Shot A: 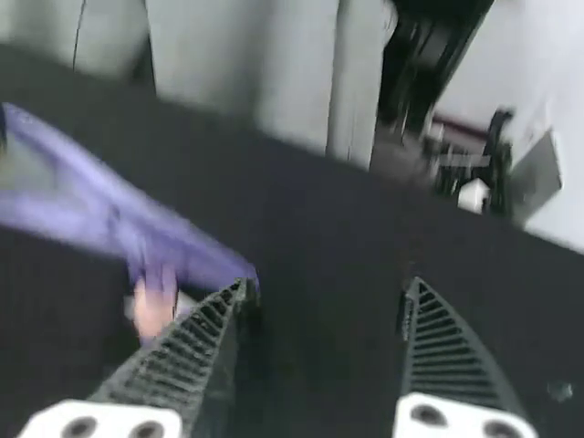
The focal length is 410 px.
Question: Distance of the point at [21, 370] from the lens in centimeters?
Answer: 28.3 centimeters.

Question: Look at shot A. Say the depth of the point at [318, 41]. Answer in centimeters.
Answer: 51.4 centimeters.

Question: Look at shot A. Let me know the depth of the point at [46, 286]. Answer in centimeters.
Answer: 31.9 centimeters.

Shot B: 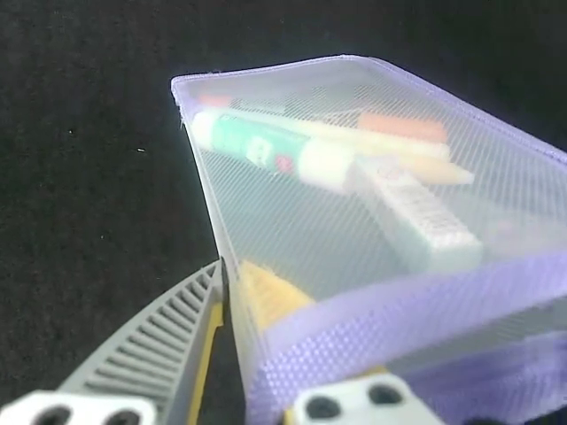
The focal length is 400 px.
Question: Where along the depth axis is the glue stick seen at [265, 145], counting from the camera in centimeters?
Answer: 22.7 centimeters.

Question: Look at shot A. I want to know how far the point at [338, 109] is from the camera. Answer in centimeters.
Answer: 58.9 centimeters.

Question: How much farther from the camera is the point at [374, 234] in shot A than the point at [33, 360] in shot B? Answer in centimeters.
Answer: 13.5 centimeters.

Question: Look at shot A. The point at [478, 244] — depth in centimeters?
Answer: 40.6 centimeters.

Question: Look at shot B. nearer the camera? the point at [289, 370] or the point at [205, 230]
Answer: The point at [289, 370].

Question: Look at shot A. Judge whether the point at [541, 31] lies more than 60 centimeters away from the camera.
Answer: Yes.

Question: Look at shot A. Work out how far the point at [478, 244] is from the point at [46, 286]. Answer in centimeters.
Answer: 38.3 centimeters.

